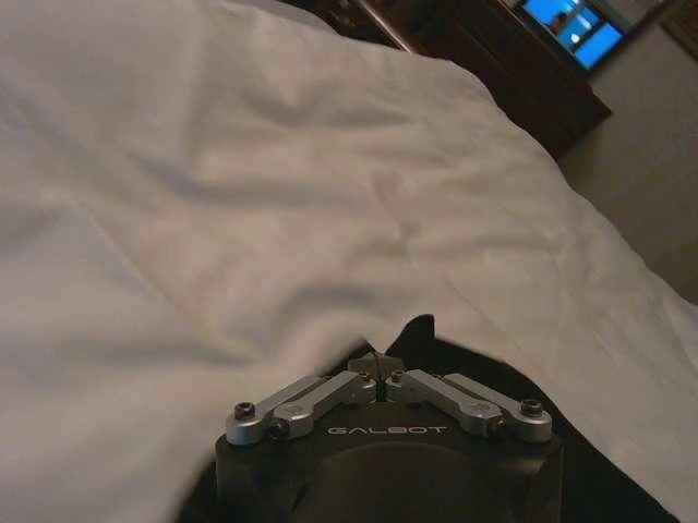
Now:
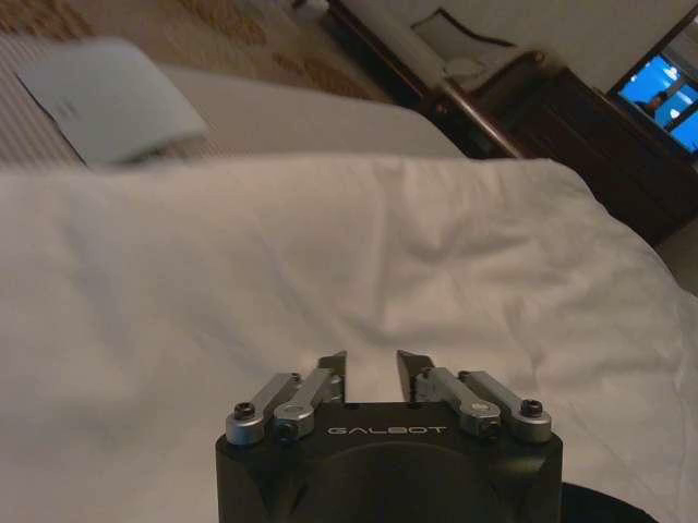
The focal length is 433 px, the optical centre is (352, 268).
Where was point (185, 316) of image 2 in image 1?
out of view
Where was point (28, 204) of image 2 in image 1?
out of view
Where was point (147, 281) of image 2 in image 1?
out of view
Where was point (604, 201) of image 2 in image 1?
[511, 119]
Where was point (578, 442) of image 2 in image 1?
[447, 306]
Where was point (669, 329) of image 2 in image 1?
[557, 217]
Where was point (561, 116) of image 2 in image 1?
[469, 30]
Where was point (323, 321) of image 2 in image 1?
[86, 154]
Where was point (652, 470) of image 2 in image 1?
[527, 333]
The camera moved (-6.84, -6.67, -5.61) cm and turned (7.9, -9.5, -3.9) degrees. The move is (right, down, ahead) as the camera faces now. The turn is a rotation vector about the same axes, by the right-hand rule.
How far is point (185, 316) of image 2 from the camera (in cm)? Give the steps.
Match in image 1: out of view, so can't triangulate
Estimated depth ≈ 21.2 cm
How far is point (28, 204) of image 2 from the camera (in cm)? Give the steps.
Match in image 1: out of view, so can't triangulate
Estimated depth ≈ 18.8 cm
